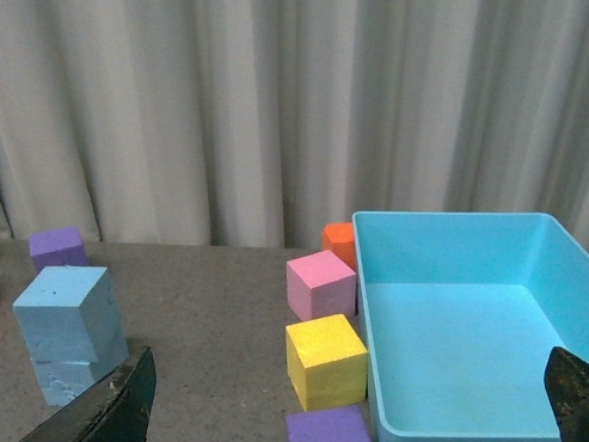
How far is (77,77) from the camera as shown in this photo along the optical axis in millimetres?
639

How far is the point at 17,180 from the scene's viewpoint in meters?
0.67

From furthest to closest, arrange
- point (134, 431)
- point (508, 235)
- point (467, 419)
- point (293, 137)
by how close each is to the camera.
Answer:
point (293, 137) > point (508, 235) > point (467, 419) > point (134, 431)

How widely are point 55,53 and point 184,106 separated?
171 millimetres

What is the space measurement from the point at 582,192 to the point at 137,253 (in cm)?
64.0

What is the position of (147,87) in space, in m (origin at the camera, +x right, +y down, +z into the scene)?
(-0.182, -0.165, 0.604)

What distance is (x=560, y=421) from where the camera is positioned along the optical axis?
0.298ft

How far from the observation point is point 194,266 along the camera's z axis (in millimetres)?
658

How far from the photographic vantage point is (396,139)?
69.0cm

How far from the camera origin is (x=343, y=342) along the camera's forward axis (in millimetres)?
419

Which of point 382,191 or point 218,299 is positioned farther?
point 382,191

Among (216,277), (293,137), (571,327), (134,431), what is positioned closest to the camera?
(134,431)

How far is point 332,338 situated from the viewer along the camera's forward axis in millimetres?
423

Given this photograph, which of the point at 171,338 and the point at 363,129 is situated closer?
the point at 171,338

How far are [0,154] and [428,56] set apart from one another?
59.8 centimetres

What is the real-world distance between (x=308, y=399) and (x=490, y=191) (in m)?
0.45

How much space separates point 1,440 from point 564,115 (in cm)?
72.4

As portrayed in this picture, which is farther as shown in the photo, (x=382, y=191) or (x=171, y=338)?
(x=382, y=191)

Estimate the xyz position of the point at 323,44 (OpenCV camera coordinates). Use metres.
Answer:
(0.036, -0.222, 0.616)

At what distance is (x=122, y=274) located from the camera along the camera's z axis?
0.65 meters

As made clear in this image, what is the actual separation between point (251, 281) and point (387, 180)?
25.9 cm

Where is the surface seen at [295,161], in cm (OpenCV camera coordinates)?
(0.2, -8.5, 70.0)

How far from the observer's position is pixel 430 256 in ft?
1.96
